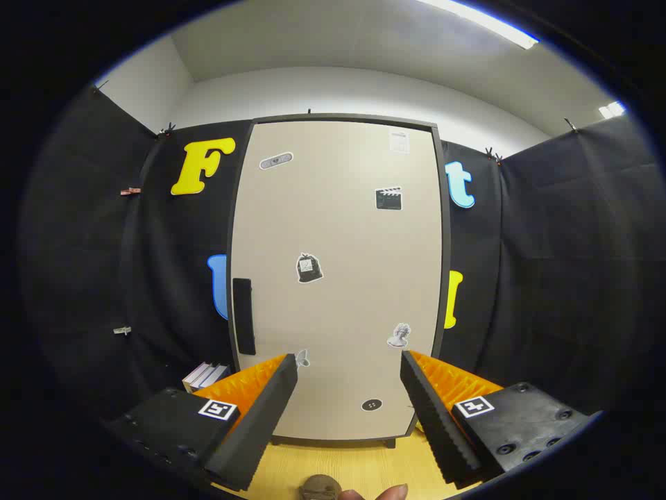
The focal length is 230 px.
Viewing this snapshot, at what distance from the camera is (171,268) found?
2.371ft

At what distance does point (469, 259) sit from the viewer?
37.73 inches

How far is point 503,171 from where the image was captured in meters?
0.98

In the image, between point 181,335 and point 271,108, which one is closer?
point 181,335

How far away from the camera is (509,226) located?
0.95 meters

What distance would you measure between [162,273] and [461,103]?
2.00 meters

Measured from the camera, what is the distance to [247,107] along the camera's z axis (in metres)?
0.86

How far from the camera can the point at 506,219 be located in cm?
97.8

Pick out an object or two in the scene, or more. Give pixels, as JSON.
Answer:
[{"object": "shoe cabinet", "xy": [336, 278]}, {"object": "dark handle", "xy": [244, 315]}]

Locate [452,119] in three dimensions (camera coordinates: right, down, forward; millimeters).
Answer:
(702, -925, 1023)

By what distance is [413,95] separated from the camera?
1005 millimetres

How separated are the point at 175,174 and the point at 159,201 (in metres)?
0.14

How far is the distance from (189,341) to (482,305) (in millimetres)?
1385

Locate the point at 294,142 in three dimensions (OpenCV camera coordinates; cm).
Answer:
(-7.2, -22.3, 36.4)

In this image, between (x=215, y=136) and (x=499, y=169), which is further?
(x=499, y=169)

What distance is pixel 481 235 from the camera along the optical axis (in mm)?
973

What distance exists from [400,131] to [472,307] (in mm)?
1004

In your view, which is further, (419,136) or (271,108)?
(271,108)
